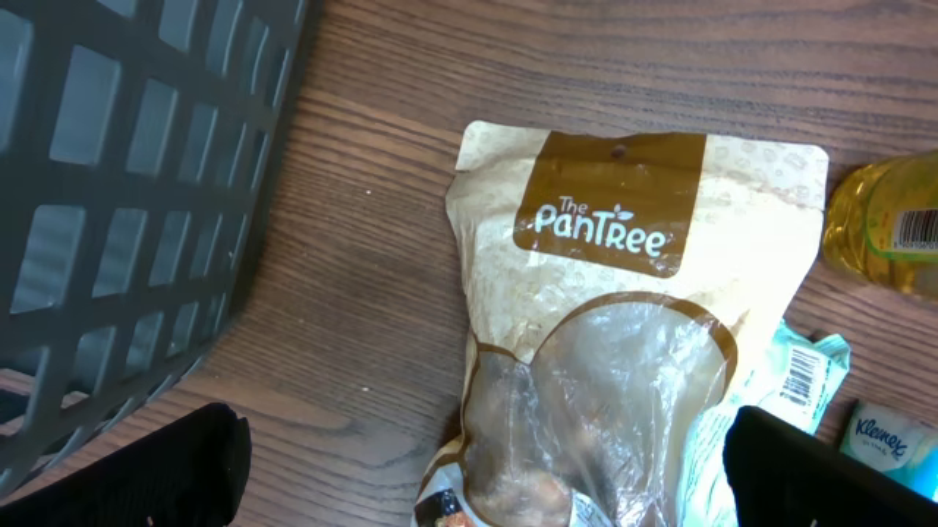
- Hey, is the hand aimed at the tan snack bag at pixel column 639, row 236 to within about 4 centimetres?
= no
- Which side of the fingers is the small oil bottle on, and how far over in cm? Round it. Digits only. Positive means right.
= +17
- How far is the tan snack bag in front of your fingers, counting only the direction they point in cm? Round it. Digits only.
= 11
